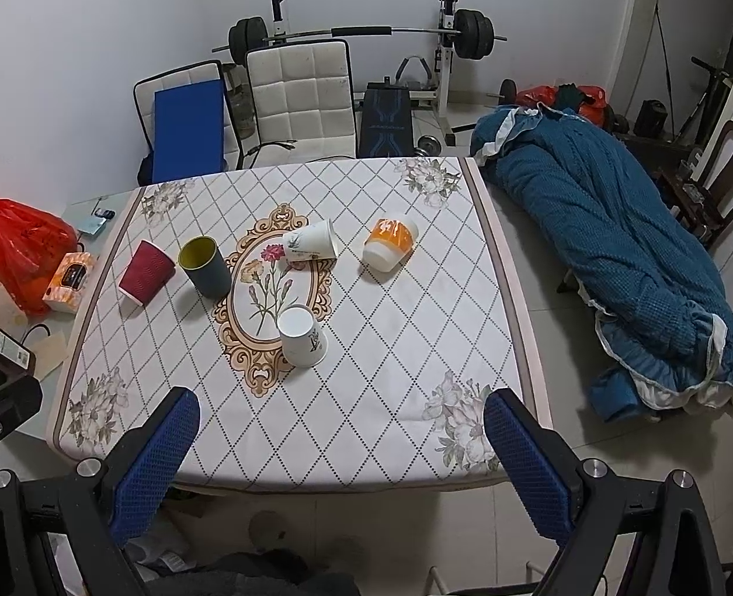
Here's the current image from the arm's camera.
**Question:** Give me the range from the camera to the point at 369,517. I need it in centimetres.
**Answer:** It's about 102.6 cm away.

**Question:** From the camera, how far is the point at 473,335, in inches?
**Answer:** I'd say 22.8 in.

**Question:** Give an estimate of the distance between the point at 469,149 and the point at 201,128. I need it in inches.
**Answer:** About 62.1 in.

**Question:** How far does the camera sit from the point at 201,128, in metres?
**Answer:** It's roughly 1.161 m from the lens.

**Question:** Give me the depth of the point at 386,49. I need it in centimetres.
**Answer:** The point at 386,49 sits about 199.8 cm away.

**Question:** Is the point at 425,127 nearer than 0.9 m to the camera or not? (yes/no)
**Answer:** No

